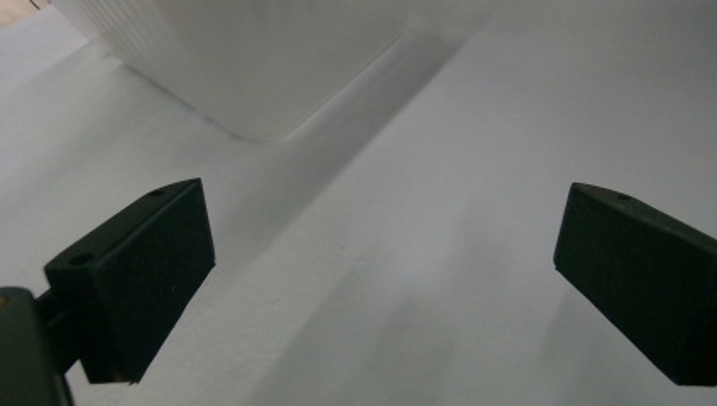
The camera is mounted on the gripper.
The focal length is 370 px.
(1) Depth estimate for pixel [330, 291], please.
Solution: 14.1cm
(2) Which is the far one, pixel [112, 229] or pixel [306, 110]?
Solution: pixel [306, 110]
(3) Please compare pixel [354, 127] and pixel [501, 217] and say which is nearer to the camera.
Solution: pixel [501, 217]
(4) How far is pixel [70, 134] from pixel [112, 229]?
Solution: 19.7cm
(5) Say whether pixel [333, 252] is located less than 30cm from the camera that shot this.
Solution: yes
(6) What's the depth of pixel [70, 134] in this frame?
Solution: 21.6cm
